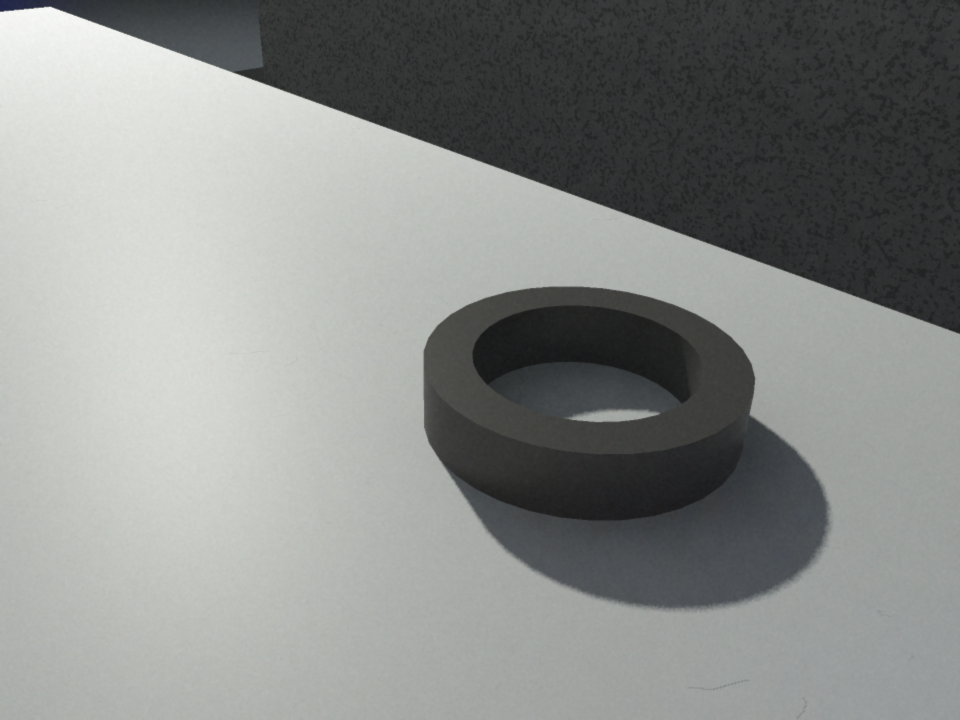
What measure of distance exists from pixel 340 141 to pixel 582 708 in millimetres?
443

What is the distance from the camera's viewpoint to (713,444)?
0.270 metres

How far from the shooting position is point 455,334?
31.6 cm

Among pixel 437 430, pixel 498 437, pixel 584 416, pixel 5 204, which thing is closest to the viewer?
pixel 498 437

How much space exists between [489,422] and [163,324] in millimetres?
165

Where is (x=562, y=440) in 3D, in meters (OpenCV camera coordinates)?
(0.024, 0.023, 0.263)

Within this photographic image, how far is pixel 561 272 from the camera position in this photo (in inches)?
16.52

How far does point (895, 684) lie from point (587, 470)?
9.3cm

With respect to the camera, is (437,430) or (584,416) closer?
(437,430)

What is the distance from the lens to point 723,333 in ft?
1.055

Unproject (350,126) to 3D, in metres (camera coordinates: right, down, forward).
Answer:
(-0.086, -0.155, 0.611)

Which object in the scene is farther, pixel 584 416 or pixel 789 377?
pixel 789 377

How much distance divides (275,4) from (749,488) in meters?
0.993

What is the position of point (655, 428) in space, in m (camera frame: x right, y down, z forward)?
(0.051, 0.020, 0.270)

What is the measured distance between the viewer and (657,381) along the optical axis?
1.105ft

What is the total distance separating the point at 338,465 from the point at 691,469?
0.109m

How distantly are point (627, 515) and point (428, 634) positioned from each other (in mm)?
72

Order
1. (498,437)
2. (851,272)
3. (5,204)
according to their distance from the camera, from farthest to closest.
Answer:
(851,272), (5,204), (498,437)

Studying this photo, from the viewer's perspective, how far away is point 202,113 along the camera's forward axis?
62.9 centimetres

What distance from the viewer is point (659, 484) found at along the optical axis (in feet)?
0.875

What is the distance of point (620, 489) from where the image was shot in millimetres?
265

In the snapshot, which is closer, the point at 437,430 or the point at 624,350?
the point at 437,430

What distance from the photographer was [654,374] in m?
0.337
